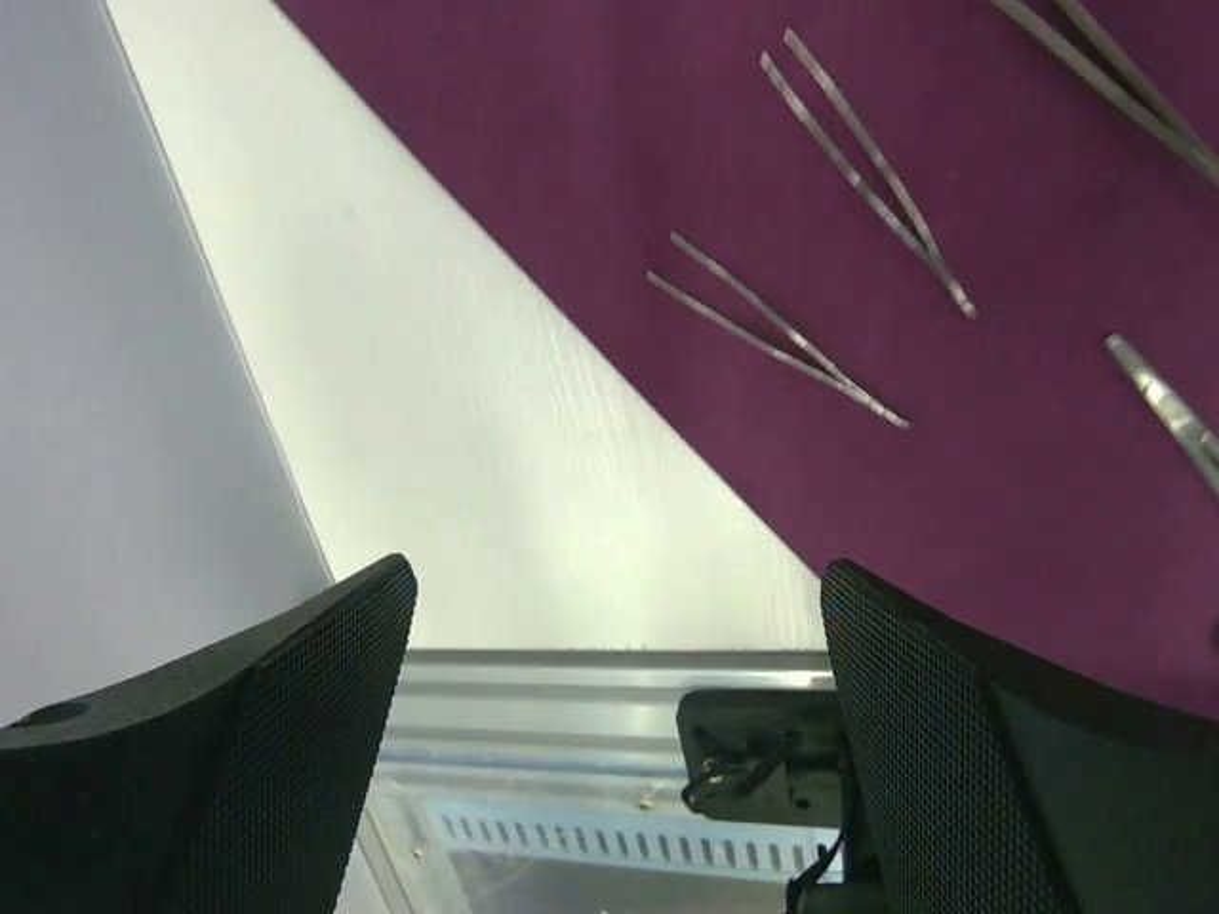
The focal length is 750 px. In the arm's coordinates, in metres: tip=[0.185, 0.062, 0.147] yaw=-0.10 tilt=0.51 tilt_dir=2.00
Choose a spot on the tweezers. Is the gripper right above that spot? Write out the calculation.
Tweezers: at (819, 366)
Where the gripper would land: (720, 375)
Gap right in the picture ≈ 0.034 m
Gap up in the picture ≈ 0.006 m
Picture right, in the arm's axes = (cos(yaw), sin(yaw)) = (cos(-0.10), sin(-0.10)) = (0.995, -0.100)
Picture up, in the arm's axes = (-sin(yaw), cos(yaw)) = (0.100, 0.995)
Move = gap right * picture right + gap up * picture up = 0.034 * (0.995, -0.100) + 0.006 * (0.100, 0.995) = (0.034, 0.003) m
Target = tip + move = (0.185, 0.062) + (0.034, 0.003) = (0.219, 0.065) m
Length of the move = sqrt(0.034^2 + 0.003^2) = 0.034 m
Lined up (within 0.02 m)? 0.034 >= 0.02, so no
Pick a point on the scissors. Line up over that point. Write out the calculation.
Scissors: at (1139, 376)
Where the gripper would land: (720, 375)
Gap right in the picture ≈ 0.130 m
Gap up in the picture ≈ 0.011 m
Picture right, in the arm's axes = (cos(yaw), sin(yaw)) = (cos(-0.10), sin(-0.10)) = (0.995, -0.100)
Picture up, in the arm's axes = (-sin(yaw), cos(yaw)) = (0.100, 0.995)
Move = gap right * picture right + gap up * picture up = 0.130 * (0.995, -0.100) + 0.011 * (0.100, 0.995) = (0.130, -0.002) m
Target = tip + move = (0.185, 0.062) + (0.130, -0.002) = (0.315, 0.060) m
Length of the move = sqrt(0.130^2 + (-0.002)^2) = 0.130 m
Lined up already (within 0.02 m)? 0.130 >= 0.02, so no
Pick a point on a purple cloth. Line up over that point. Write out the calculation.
Purple cloth: at (1039, 509)
Where the gripper would land: (720, 375)
Gap right in the picture ≈ 0.111 m
Gap up in the picture ≈ -0.038 m
Picture right, in the arm's axes = (cos(yaw), sin(yaw)) = (cos(-0.10), sin(-0.10)) = (0.995, -0.100)
Picture up, in the arm's axes = (-sin(yaw), cos(yaw)) = (0.100, 0.995)
Move = gap right * picture right + gap up * picture up = 0.111 * (0.995, -0.100) + (-0.038) * (0.100, 0.995) = (0.107, -0.049) m
Target = tip + move = (0.185, 0.062) + (0.107, -0.049) = (0.292, 0.013) m
Length of the move = sqrt(0.107^2 + (-0.049)^2) = 0.118 m
Lined up already (within 0.02 m)? 0.118 >= 0.02, so no
